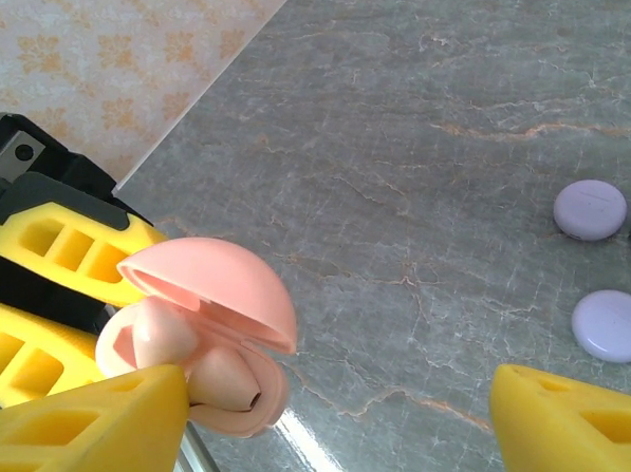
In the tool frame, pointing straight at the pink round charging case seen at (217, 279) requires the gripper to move up.
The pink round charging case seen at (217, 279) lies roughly 3.6cm from the fingertips.
